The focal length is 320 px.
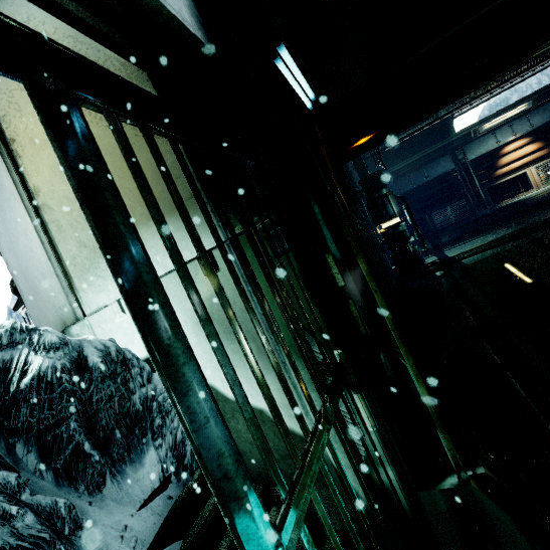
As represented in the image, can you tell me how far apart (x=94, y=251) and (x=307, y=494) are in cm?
248

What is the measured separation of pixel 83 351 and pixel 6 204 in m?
2.30

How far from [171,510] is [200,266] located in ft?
5.42

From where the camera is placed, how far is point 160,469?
7.37 feet

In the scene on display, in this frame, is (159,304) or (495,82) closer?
(159,304)

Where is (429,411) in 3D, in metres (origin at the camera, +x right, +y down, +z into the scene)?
(1.00, 0.89, 2.08)

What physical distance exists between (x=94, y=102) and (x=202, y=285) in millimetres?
1531

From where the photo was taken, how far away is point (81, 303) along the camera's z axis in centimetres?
285

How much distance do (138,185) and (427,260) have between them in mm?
10715

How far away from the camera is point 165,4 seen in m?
1.61

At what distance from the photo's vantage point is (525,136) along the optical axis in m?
11.9

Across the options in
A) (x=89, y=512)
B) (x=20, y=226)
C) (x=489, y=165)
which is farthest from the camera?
(x=489, y=165)

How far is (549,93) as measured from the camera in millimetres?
11205

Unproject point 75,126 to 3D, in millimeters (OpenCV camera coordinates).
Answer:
(-545, -405, 881)

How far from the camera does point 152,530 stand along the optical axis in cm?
192

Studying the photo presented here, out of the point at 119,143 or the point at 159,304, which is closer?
the point at 159,304

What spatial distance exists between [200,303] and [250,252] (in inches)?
47.5

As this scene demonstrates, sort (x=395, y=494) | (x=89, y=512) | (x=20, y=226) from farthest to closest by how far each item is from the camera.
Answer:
(x=20, y=226), (x=395, y=494), (x=89, y=512)

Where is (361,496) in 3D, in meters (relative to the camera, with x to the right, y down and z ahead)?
(0.60, 1.55, 2.22)

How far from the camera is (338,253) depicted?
209 centimetres

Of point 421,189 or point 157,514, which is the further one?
point 421,189

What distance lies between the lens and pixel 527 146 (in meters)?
11.9

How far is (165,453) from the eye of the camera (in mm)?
2332
